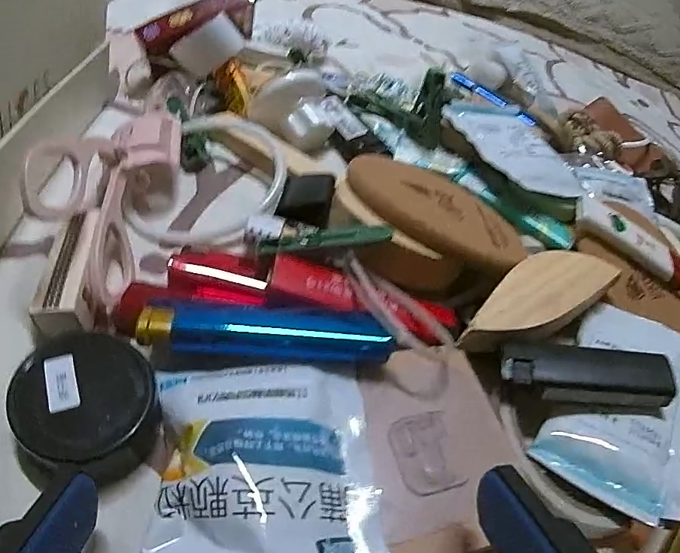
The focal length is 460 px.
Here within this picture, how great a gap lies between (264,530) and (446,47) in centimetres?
54.5

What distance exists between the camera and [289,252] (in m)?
0.173

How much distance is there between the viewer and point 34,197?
0.125m

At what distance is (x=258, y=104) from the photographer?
0.823ft

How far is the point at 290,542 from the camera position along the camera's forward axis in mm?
98

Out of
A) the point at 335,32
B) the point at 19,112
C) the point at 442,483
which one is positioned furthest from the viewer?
the point at 335,32

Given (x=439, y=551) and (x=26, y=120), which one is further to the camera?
(x=26, y=120)

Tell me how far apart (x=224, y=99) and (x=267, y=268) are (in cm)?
15.6

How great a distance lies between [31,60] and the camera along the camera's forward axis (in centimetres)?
16.4

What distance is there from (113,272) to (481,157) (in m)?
0.218

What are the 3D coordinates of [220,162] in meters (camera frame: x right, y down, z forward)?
(-0.064, -0.064, 0.243)

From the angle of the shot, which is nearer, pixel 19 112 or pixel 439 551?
pixel 439 551

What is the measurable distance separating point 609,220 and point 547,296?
86mm

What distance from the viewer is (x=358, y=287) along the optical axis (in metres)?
0.168

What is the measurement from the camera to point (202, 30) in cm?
25.5

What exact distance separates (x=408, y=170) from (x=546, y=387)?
135 millimetres

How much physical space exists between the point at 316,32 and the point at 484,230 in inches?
9.89

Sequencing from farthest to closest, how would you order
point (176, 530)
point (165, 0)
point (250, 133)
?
1. point (165, 0)
2. point (250, 133)
3. point (176, 530)

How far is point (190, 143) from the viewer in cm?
23.4

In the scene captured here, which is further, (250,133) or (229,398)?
(250,133)

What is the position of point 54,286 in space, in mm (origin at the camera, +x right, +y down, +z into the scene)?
(-101, 1, 142)

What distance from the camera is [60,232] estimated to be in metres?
0.162

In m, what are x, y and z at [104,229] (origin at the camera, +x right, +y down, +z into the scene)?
(-0.091, -0.021, 0.165)
